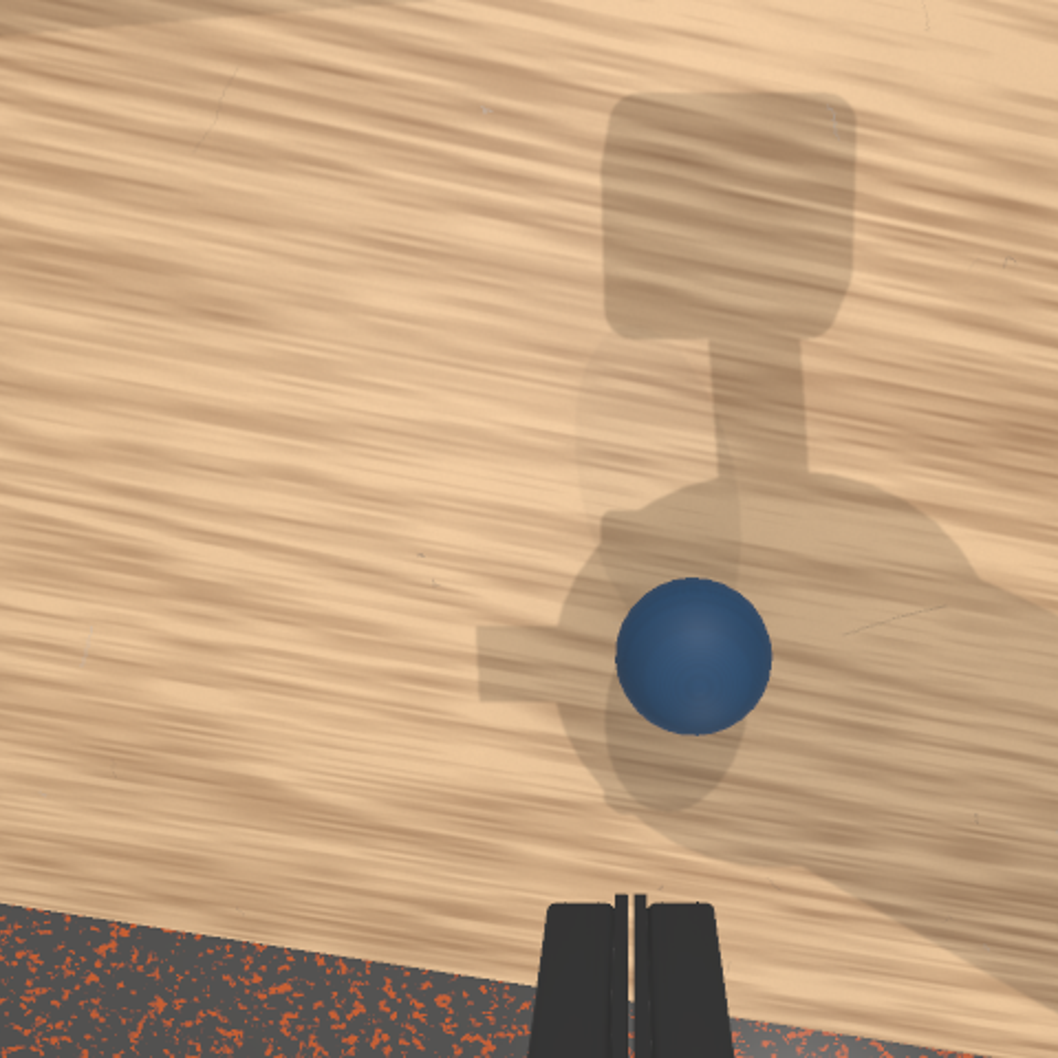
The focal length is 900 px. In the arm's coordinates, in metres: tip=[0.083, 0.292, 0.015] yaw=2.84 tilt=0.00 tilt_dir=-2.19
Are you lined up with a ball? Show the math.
Ball: at (693, 655)
Going straight down, the gripper lands at: (630, 677)
Offset right in the image ≈ 0.012 m
Offset up in the image ≈ 0.006 m
Image right, in the arm's axes = (cos(yaw), sin(yaw)) = (cos(2.84), sin(2.84)) = (-0.955, 0.297)
Image up, in the arm's axes = (-sin(yaw), cos(yaw)) = (-0.297, -0.955)
Move = offset right * image right + offset up * image up = 0.012 * (-0.955, 0.297) + 0.006 * (-0.297, -0.955) = (-0.013, -0.002) m
Target = tip + move = (0.083, 0.292) + (-0.013, -0.002) = (0.070, 0.290) m
Length of the move = sqrt((-0.013)^2 + (-0.002)^2) = 0.013 m
Lined up (within 0.02 m)? 0.013 < 0.02, so yes
